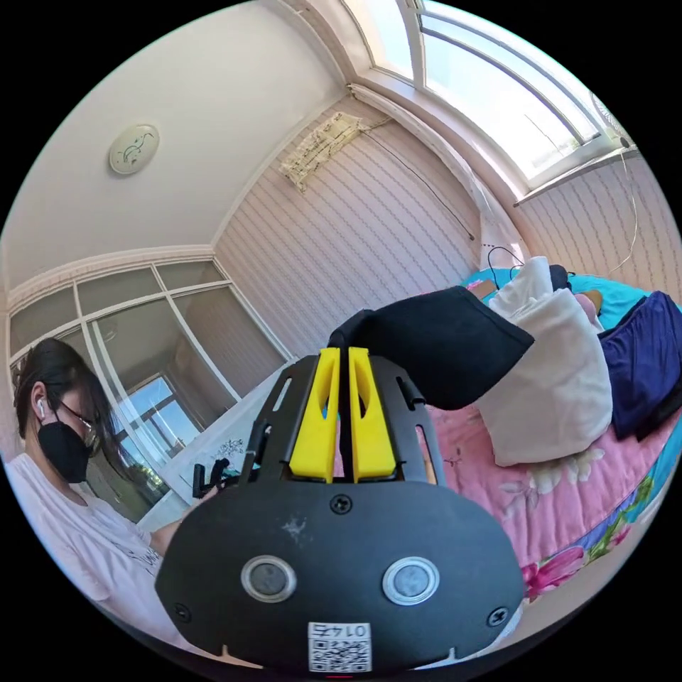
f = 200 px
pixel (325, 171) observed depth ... 1.74 metres
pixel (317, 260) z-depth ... 2.15 metres
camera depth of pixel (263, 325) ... 2.63 metres
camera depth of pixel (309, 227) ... 2.04 metres
